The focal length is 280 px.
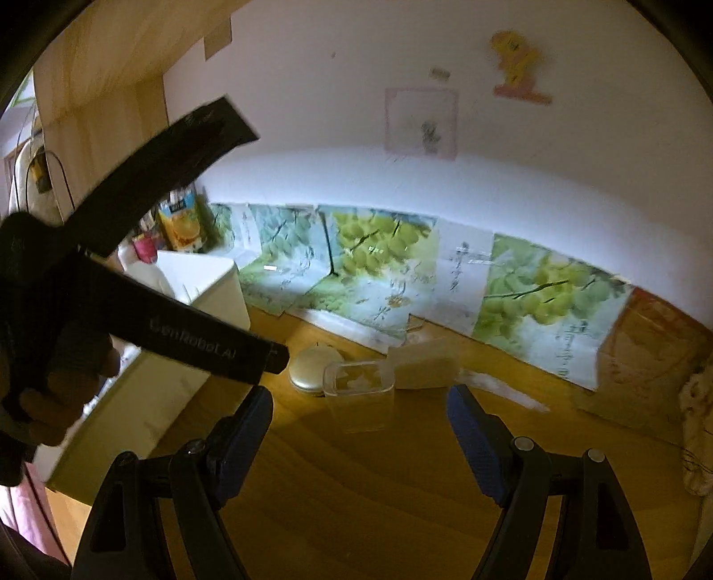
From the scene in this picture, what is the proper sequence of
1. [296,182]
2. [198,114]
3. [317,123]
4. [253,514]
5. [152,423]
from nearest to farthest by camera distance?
[198,114] < [253,514] < [152,423] < [317,123] < [296,182]

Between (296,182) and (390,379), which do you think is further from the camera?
(296,182)

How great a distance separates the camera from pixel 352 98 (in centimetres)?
22.2

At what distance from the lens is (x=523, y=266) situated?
0.24 metres

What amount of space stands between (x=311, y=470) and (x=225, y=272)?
0.653 ft

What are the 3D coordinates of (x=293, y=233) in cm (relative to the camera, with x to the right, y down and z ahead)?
(-10.0, -12.2, 39.1)

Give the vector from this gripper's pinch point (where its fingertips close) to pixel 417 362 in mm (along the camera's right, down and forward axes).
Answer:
(44, 1, 84)

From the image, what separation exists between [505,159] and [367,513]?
303 millimetres

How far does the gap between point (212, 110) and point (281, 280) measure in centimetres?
31.9

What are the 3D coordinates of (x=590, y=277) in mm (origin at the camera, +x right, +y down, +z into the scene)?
(219, -35, 194)

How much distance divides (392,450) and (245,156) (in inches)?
16.96

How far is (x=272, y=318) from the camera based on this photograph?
33.0 centimetres

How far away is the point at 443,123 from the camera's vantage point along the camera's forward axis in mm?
198

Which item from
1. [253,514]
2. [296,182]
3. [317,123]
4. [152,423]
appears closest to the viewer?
[253,514]

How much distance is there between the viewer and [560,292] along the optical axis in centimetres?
22.5

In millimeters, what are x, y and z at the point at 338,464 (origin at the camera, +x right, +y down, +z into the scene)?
(-17, 116, 192)

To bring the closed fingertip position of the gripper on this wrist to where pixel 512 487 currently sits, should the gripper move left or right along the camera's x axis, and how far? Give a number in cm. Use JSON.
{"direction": "right", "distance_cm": 4.1}

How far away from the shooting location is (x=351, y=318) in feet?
1.04

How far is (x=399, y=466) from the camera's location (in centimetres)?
18.7

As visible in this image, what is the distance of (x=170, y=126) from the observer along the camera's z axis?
6.7cm

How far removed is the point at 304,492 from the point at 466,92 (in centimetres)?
35.2

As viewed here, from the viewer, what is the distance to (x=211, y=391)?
0.25 meters

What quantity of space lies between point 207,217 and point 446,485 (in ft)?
2.05

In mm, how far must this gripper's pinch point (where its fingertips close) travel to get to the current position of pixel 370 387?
50

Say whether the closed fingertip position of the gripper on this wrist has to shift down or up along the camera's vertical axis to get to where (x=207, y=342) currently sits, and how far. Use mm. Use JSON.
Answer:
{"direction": "up", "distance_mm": 27}

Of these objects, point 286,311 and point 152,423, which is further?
point 286,311

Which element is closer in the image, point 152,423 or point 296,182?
point 152,423
